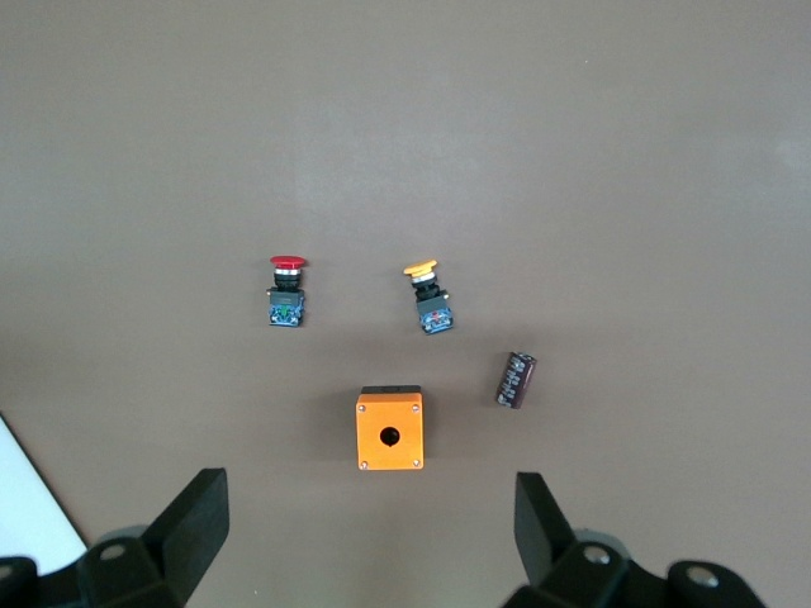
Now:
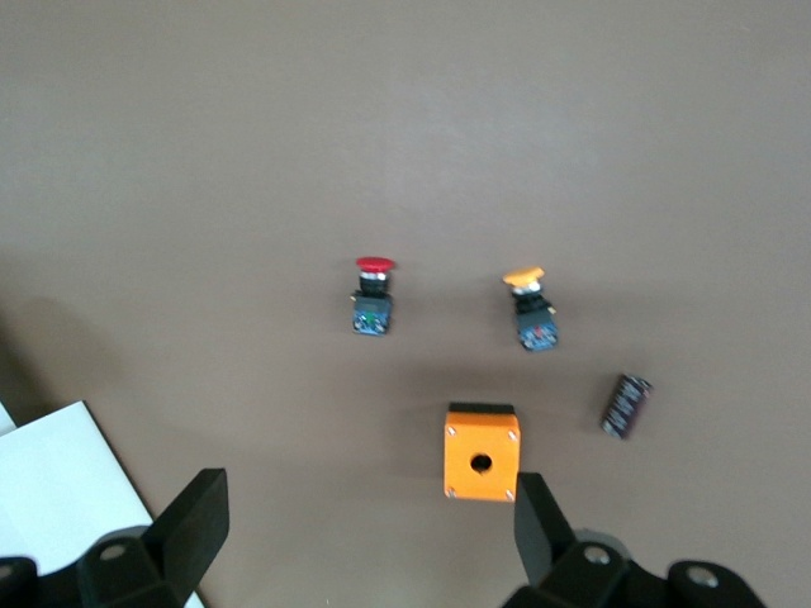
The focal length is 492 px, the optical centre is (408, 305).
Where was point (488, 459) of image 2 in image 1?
[396, 432]
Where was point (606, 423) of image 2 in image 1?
[500, 396]
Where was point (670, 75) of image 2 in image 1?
[532, 96]
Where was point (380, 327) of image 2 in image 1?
[295, 319]
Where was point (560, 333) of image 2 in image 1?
[455, 317]
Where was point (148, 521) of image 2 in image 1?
[68, 527]
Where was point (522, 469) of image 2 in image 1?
[430, 443]
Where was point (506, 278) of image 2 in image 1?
[405, 270]
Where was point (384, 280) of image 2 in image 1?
[297, 276]
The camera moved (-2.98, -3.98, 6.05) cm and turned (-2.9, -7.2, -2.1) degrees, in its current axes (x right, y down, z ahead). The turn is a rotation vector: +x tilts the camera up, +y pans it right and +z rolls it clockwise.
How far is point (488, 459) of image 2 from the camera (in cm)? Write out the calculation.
Match in image 1: (396, 432)
Lens distortion: small
With the camera's turn undone = (396, 432) rotated by (2.9, 7.2, 2.1) degrees = (454, 407)
Parallax in y = 407 - 459 = -52 px
Pixels from centre = 407 - 305 = 102 px
Depth = (focal length * move down - pixels from centre * move ahead) / parallax = (492 * (-3.98) - 102 * 6.05) / (-52) = (-1958.16 - 617.1) / (-52) = -2575.26 / (-52) = 49.5 cm
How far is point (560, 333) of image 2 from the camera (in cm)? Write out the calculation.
Match in image 1: (455, 317)
Lens distortion: small
With the camera's turn undone = (455, 317) rotated by (2.9, 7.2, 2.1) degrees = (518, 295)
Parallax in x = 518 - 560 = -42 px
Pixels from centre = 518 - 408 = 110 px
Depth = (focal length * move right - pixels from centre * move ahead) / parallax = (492 * (-2.98) - 110 * 6.05) / (-42) = (-1466.16 - 665.5) / (-42) = -2131.66 / (-42) = 50.8 cm
